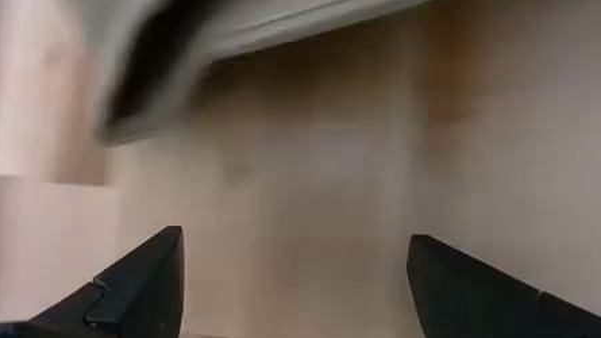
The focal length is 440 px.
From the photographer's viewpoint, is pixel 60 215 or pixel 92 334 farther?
pixel 60 215

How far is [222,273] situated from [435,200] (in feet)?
0.215

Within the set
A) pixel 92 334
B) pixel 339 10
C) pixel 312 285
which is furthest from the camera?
pixel 312 285

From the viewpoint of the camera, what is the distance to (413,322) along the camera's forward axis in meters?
0.123

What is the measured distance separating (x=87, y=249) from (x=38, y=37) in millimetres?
73

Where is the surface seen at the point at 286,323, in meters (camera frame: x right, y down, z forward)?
(-0.004, 0.045, 0.125)

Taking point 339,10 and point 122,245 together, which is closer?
point 339,10

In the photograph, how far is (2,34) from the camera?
14.3 cm

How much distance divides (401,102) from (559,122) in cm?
4.4

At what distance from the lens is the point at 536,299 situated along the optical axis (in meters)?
0.076

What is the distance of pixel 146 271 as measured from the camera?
7.6cm

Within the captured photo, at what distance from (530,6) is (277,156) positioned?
0.086 meters

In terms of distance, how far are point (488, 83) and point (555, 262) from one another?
5.4 centimetres

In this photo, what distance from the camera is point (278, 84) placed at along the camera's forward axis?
0.134 m

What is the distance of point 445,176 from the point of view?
0.127 metres

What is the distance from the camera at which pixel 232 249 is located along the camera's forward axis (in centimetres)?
12.9

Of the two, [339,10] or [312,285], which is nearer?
[339,10]

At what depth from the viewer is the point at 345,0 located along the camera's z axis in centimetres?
8.8

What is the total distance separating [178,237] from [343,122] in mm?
60

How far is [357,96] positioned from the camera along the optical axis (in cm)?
13.2

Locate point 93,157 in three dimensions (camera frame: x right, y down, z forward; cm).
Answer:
(-6.5, -0.4, 13.5)

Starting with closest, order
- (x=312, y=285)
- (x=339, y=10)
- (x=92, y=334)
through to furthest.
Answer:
1. (x=92, y=334)
2. (x=339, y=10)
3. (x=312, y=285)

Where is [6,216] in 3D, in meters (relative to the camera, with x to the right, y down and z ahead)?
(-0.095, 0.015, 0.135)
